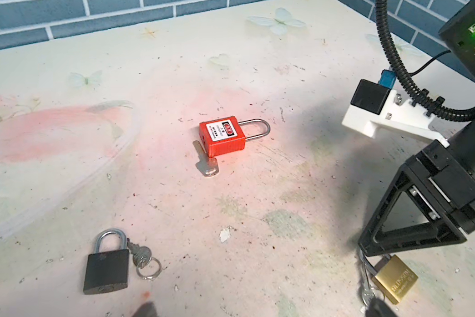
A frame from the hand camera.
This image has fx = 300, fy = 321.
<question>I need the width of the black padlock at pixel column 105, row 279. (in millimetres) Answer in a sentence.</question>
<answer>The true width of the black padlock at pixel column 105, row 279 is 34 millimetres.</answer>
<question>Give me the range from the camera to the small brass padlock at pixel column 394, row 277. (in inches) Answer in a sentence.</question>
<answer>The depth of the small brass padlock at pixel column 394, row 277 is 11.0 inches.</answer>
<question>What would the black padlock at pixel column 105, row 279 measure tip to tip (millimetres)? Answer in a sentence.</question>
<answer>In real life, the black padlock at pixel column 105, row 279 is about 54 millimetres long.</answer>
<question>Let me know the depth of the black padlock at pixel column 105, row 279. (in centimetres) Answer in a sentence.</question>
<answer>From the lens, the black padlock at pixel column 105, row 279 is about 24.5 centimetres away.</answer>
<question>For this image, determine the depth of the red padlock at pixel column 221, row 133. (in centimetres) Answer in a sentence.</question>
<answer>The range from the camera to the red padlock at pixel column 221, row 133 is 35.8 centimetres.</answer>
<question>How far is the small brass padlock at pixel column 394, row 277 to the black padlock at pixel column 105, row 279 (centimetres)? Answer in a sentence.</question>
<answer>The actual distance between the small brass padlock at pixel column 394, row 277 and the black padlock at pixel column 105, row 279 is close to 24.8 centimetres.</answer>
